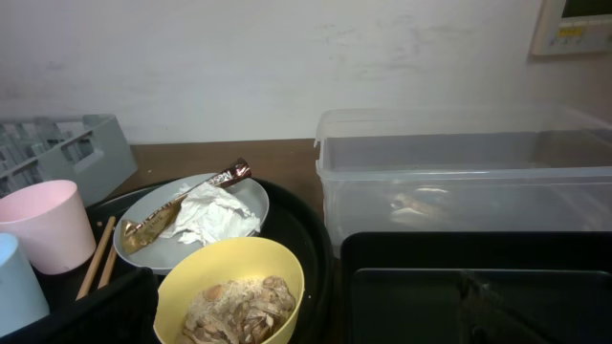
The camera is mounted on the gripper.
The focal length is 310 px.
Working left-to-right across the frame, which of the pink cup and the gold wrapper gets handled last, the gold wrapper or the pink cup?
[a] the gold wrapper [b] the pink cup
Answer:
a
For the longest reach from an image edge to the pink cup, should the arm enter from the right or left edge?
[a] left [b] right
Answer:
b
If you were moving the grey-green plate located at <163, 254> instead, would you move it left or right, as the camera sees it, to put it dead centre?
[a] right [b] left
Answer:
a
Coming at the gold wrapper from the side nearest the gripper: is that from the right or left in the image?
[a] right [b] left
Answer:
a
